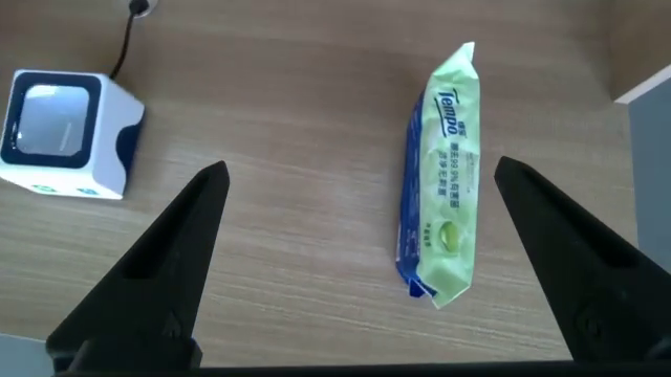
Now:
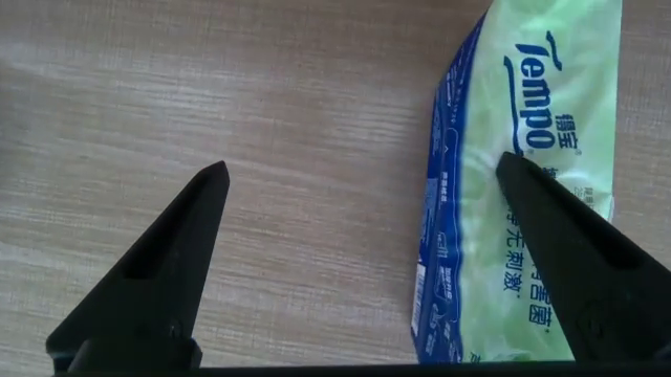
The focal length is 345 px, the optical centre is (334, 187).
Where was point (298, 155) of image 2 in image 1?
[328, 160]
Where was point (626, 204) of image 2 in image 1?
hidden
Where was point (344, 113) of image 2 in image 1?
[356, 138]
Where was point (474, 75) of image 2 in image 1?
[423, 106]
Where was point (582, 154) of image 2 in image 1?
[467, 138]
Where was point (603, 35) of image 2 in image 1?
[473, 91]
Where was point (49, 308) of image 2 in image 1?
hidden
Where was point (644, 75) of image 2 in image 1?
[522, 125]
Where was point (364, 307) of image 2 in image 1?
[367, 253]
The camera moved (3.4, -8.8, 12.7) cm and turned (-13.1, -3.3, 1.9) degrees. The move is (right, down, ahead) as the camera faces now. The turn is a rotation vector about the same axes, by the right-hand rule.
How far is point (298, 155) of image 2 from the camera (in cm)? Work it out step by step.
Same point in image 1: (328, 160)
Lens distortion: small
Corrected for the turn = (328, 160) rotated by (13.1, 3.3, -1.9) degrees = (346, 78)
Disparity in y = 78 - 155 = -77 px
Pixels from centre = 78 - 187 = -109 px
Depth = (focal length * move down - pixels from centre * move ahead) / disparity = (345 * (-8.8) - (-109) * 12.7) / (-77) = (-3036 - (-1384.3)) / (-77) = -1651.7 / (-77) = 21.5 cm
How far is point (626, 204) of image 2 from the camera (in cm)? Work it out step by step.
Same point in image 1: hidden, so can't triangulate
Estimated depth: about 20.3 cm
